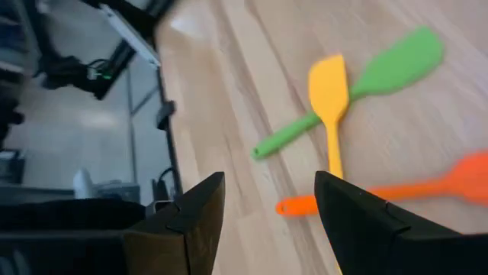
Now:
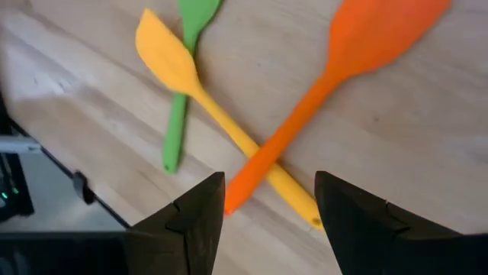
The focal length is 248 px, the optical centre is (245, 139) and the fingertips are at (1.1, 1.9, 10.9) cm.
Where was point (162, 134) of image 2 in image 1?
[272, 129]
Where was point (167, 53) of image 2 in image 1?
[332, 87]
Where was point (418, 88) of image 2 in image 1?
out of view
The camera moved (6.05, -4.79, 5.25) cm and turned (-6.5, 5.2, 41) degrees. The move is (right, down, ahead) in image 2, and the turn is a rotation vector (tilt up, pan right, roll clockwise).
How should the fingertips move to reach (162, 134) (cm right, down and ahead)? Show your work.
Match in image 1: (272, 129)
Lens distortion: small
Corrected for the turn = (272, 129) rotated by (6.5, -5.2, -41) degrees = (228, 95)
Disparity in x = 228 − 162 = 66 px
Pixels from centre = 228 − 245 = -17 px
Depth = (focal length × move right − pixels from centre × move ahead) ÷ disparity = (248 × 6.05 − (-17) × 5.25) ÷ 66 = (1500.4 − (-89.25)) ÷ 66 = 1589.65 ÷ 66 = 24.1 cm
Right of the camera = (x − centre x) × depth ÷ focal length = (162 − 245) × 24.1 ÷ 248 = -8.1 cm
Down from the camera = (y − centre y) × depth ÷ focal length = (134 − 139) × 24.1 ÷ 248 = -0.5 cm
Offset = (right, down, depth) − fingertips = (-8.1, -0.5, 24.1) − (1.1, 1.9, 10.9) = (-9.2, -2.4, 13.2) cm
Between the fingers? no
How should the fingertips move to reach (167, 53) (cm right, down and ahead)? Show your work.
Match in image 1: (332, 87)
Lens distortion: small
Corrected for the turn = (332, 87) rotated by (6.5, -5.2, -41) degrees = (246, 22)
Disparity in x = 246 − 167 = 79 px
Pixels from centre = 246 − 245 = 1 px
Depth = (focal length × move right − pixels from centre × move ahead) ÷ disparity = (248 × 6.05 − 1 × 5.25) ÷ 79 = (1500.4 − 5.25) ÷ 79 = 1495.15 ÷ 79 = 18.9 cm
Right of the camera = (x − centre x) × depth ÷ focal length = (167 − 245) × 18.9 ÷ 248 = -5.9 cm
Down from the camera = (y − centre y) × depth ÷ focal length = (53 − 139) × 18.9 ÷ 248 = -6.6 cm
Offset = (right, down, depth) − fingertips = (-5.9, -6.6, 18.9) − (1.1, 1.9, 10.9) = (-7.0, -8.5, 8.0) cm
Between the fingers? no
